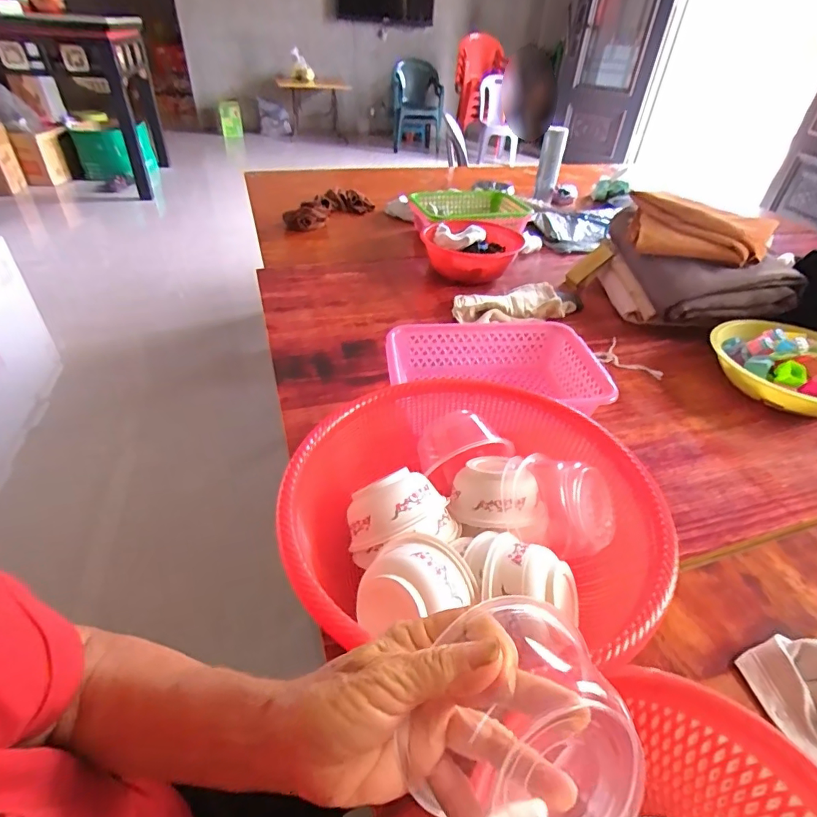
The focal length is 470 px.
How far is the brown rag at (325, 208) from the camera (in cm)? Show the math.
Opposite edges: (283, 222), (366, 197)
Physical span ≈ 25.4 cm
Span in pixels = √((366 − 283)² + (222 − 197)²) = 87 px
Depth = focal length × physical span ÷ span in pixels = 470 × 25.4 ÷ 87 = 137.2 cm
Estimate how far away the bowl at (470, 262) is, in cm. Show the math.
Opposite edges: (420, 237), (524, 241)
Physical span ≈ 24.8 cm
Span in pixels = √((524 − 420)² + (241 − 237)²) = 104 px
Depth = focal length × physical span ÷ span in pixels = 470 × 24.8 ÷ 104 = 112.1 cm
